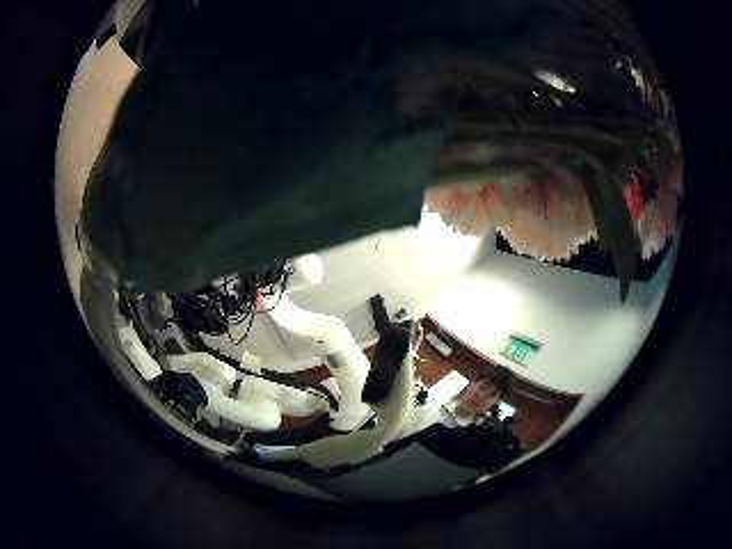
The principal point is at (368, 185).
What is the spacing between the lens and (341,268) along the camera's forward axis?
115.7 centimetres

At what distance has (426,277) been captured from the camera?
150.1 centimetres

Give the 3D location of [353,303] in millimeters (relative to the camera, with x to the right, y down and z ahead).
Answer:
(-117, 913, 1181)

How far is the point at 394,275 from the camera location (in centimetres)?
134.5

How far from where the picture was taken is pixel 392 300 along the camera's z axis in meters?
1.329

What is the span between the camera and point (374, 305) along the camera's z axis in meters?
1.214

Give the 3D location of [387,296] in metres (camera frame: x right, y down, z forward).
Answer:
(0.163, 0.942, 1.314)

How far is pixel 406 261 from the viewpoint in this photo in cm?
139.5

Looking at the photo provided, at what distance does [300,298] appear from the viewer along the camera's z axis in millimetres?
1023

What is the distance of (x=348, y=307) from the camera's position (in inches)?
45.87

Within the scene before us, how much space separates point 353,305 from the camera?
3.873ft
